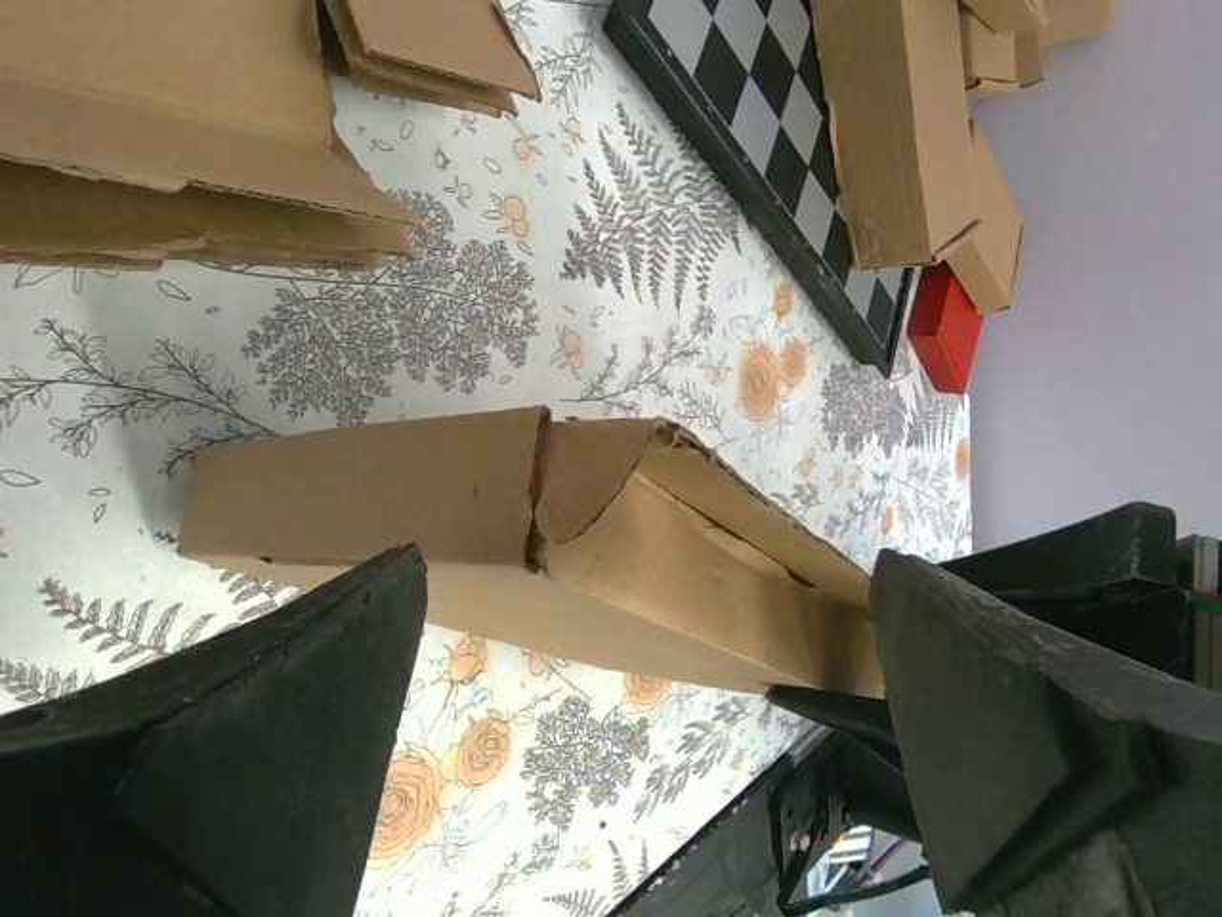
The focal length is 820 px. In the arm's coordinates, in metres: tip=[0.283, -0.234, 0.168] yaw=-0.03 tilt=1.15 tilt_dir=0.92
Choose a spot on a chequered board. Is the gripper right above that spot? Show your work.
Chequered board: at (720, 52)
Where the gripper would land: (584, 562)
Offset right in the image ~ 0.217 m
Offset up in the image ~ 0.210 m
Image right, in the arm's axes = (cos(yaw), sin(yaw)) = (cos(-0.03), sin(-0.03)) = (1.000, -0.030)
Image up, in the arm's axes = (-sin(yaw), cos(yaw)) = (0.030, 1.000)
Move = offset right * image right + offset up * image up = 0.217 * (1.000, -0.030) + 0.210 * (0.030, 1.000) = (0.223, 0.203) m
Target = tip + move = (0.283, -0.234) + (0.223, 0.203) = (0.506, -0.031) m
Length of the move = sqrt(0.223**2 + 0.203**2) = 0.302 m
Lined up (within 0.02 m)? 0.302 >= 0.02, so no
